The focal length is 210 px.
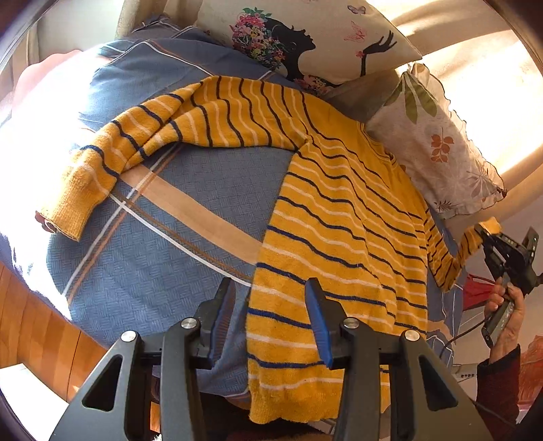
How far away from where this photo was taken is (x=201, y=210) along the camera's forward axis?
0.19 meters

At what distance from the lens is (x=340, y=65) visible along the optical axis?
274 millimetres

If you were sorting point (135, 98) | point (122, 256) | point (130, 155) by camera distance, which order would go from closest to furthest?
1. point (122, 256)
2. point (130, 155)
3. point (135, 98)

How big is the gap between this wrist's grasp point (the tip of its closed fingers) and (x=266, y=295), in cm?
5.0

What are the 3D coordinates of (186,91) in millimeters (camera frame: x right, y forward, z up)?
(-102, 201, 166)

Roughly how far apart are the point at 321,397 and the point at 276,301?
11.1 centimetres

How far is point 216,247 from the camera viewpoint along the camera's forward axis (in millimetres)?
184

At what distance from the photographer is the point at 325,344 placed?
70 mm

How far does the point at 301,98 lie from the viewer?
323 millimetres

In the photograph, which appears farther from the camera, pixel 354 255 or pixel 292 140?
pixel 292 140

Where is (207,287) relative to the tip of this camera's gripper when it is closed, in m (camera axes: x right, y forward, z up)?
(-0.053, 0.037, -0.016)

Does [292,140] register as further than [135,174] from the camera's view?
Yes

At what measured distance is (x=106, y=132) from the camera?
5.34 inches

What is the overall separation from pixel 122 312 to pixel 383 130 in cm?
54.5

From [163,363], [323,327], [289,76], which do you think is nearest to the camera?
[163,363]

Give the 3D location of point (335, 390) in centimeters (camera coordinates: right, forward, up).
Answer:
(6.6, 15.7, -16.6)

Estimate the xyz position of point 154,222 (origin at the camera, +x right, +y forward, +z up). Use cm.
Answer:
(-10.2, 16.5, 0.5)

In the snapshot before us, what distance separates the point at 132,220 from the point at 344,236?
226 millimetres

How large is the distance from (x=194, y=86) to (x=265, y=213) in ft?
0.61

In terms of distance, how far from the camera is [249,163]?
23.6cm

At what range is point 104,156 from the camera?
0.14 m

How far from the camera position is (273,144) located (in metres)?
0.26

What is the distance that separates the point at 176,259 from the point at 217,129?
0.499 feet

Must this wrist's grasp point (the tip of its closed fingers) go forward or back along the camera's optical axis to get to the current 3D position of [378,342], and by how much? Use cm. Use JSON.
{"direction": "back", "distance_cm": 6.5}

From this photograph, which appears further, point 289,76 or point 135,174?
point 289,76

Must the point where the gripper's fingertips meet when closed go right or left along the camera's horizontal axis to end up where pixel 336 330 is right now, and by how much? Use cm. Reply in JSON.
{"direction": "right", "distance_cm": 2.6}

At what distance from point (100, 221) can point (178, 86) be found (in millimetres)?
213
